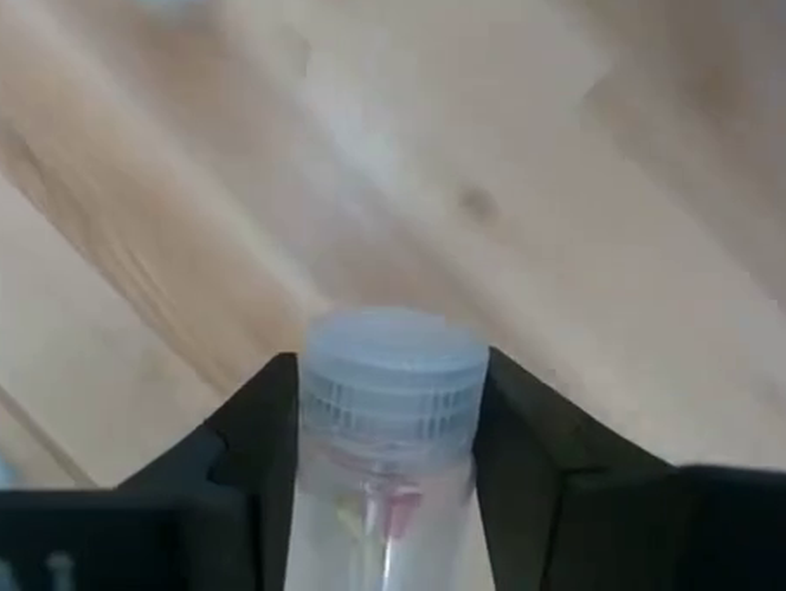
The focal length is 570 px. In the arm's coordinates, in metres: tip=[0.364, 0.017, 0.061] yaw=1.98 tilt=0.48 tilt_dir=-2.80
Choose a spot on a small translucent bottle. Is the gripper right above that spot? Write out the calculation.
Small translucent bottle: at (388, 422)
Spot straight below the gripper: (365, 381)
Gap right in the picture: about 0.003 m
Gap up in the picture: about -0.007 m
Picture right, in the arm's axes = (cos(yaw), sin(yaw)) = (cos(1.98), sin(1.98)) = (-0.398, 0.917)
Picture up, in the arm's axes = (-sin(yaw), cos(yaw)) = (-0.917, -0.398)
Move = gap right * picture right + gap up * picture up = 0.003 * (-0.398, 0.917) + (-0.007) * (-0.917, -0.398) = (0.005, 0.006) m
New position = tip + move = (0.364, 0.017) + (0.005, 0.006) = (0.369, 0.023) m
Distance to move = sqrt(0.005^2 + 0.006^2) = 0.008 m
Lined up (within 0.02 m)? 0.008 < 0.02, so yes
